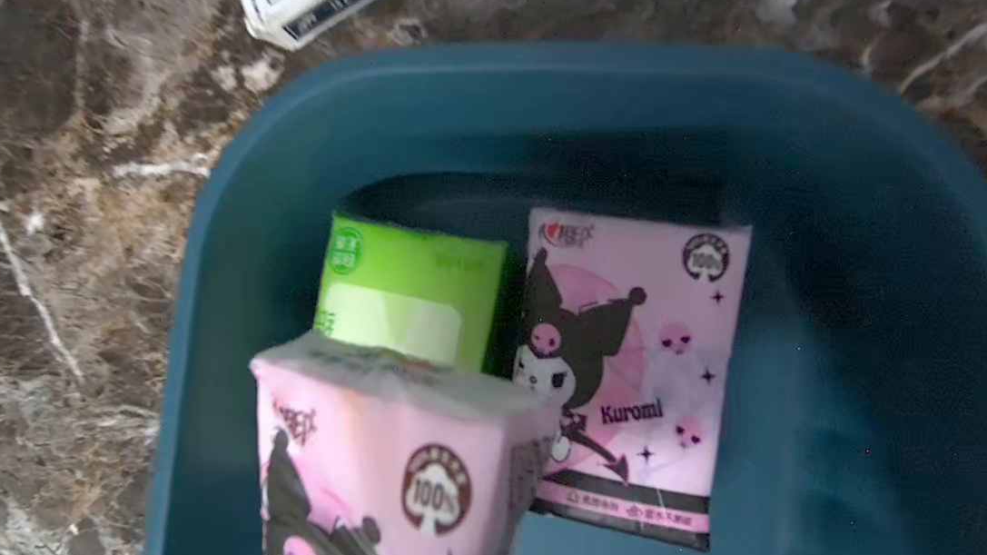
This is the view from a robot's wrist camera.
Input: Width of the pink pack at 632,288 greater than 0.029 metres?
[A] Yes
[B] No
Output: [A]
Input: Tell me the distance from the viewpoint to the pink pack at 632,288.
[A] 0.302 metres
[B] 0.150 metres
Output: [B]
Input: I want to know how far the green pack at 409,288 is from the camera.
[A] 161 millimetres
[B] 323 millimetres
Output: [A]
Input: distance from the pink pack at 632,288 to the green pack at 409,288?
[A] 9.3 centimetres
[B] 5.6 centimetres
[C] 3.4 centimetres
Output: [B]
